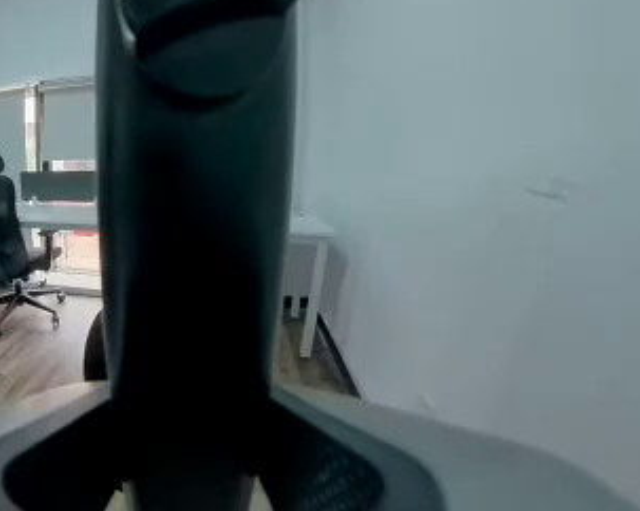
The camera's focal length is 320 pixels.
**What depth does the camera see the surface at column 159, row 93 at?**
It's 5.4 centimeters away.

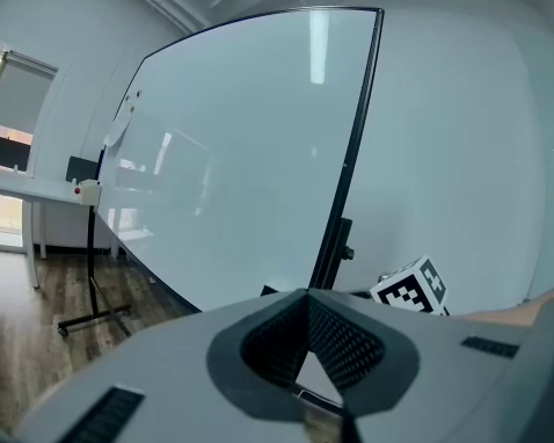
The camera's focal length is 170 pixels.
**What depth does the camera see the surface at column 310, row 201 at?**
It's 31.4 centimeters away.

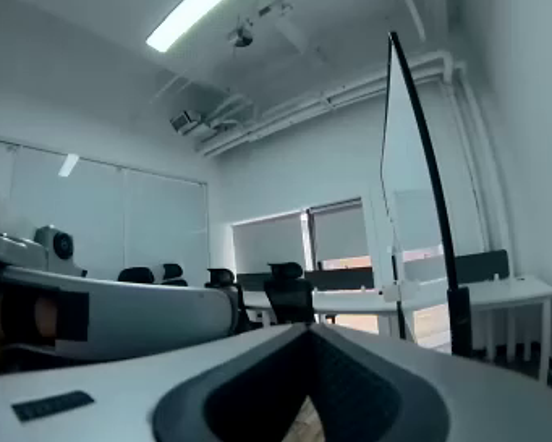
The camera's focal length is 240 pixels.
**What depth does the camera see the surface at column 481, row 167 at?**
It's 176.2 centimeters away.

